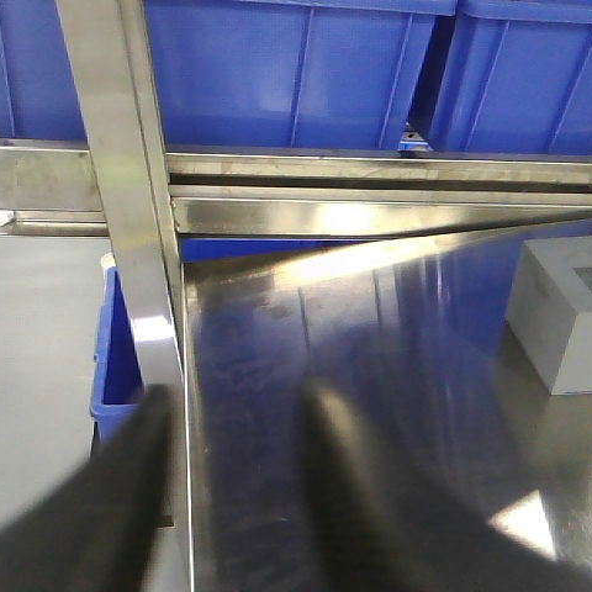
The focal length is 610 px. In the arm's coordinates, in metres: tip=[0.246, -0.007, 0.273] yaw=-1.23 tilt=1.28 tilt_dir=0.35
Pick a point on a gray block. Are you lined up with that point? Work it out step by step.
Gray block: at (576, 313)
Where the gripper would land if lowered straight down: below the image
Offset right in the image ≈ 0.223 m
Offset up in the image ≈ 0.222 m
Image right, in the arm's axes = (cos(yaw), sin(yaw)) = (cos(-1.23), sin(-1.23)) = (0.334, -0.942)
Image up, in the arm's axes = (-sin(yaw), cos(yaw)) = (0.942, 0.334)
Move = offset right × image right + offset up × image up = 0.223 × (0.334, -0.942) + 0.222 × (0.942, 0.334) = (0.284, -0.136) m
Target = tip + move = (0.246, -0.007) + (0.284, -0.136) = (0.530, -0.143) m
Length of the move = √(0.284² + (-0.136)²) = 0.315 m
Lined up (within 0.02 m)? 0.315 ≥ 0.02, so no
